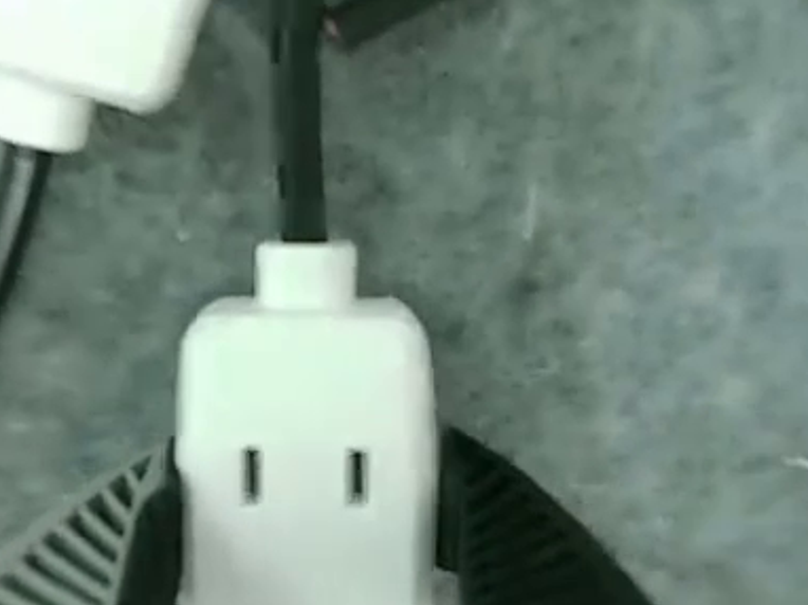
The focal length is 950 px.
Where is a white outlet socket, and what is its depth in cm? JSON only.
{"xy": [303, 589], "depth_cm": 10.9}
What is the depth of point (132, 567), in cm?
9.6
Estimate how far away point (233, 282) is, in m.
0.125
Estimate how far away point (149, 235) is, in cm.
12.1
